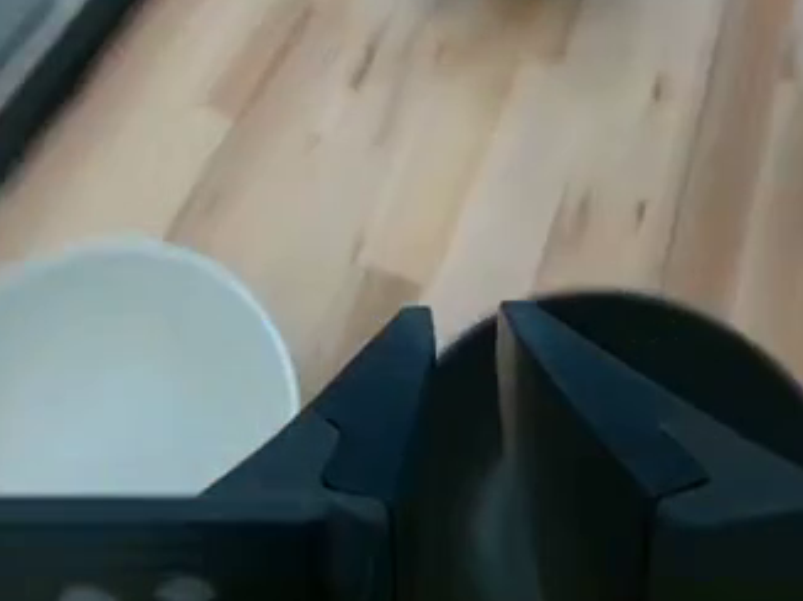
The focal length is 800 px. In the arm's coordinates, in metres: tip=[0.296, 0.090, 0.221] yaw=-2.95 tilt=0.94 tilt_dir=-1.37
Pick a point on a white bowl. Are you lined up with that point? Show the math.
White bowl: at (102, 380)
Where the gripper would land, going straight down: (428, 591)
Offset right in the picture ≈ -0.135 m
Offset up in the picture ≈ 0.079 m
Picture right, in the arm's axes = (cos(yaw), sin(yaw)) = (cos(-2.95), sin(-2.95)) = (-0.982, -0.190)
Picture up, in the arm's axes = (-sin(yaw), cos(yaw)) = (0.190, -0.982)
Move = offset right · picture right + offset up · picture up = -0.135 · (-0.982, -0.190) + 0.079 · (0.190, -0.982) = (0.148, -0.052) m
New position = tip + move = (0.296, 0.090) + (0.148, -0.052) = (0.444, 0.038) m
Distance to move = √(0.148² + (-0.052)²) = 0.157 m
Lined up (within 0.02 m)? 0.157 ≥ 0.02, so no
